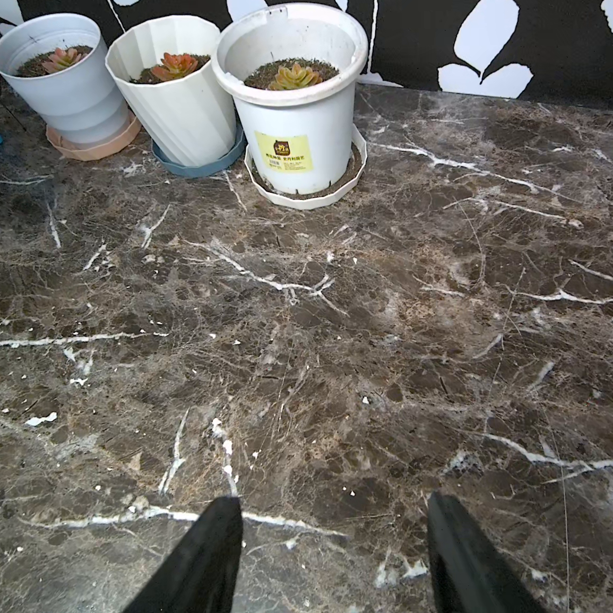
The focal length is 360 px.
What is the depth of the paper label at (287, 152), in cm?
43.2
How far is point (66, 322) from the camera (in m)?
0.41
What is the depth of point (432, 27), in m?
0.53
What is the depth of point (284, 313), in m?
0.40
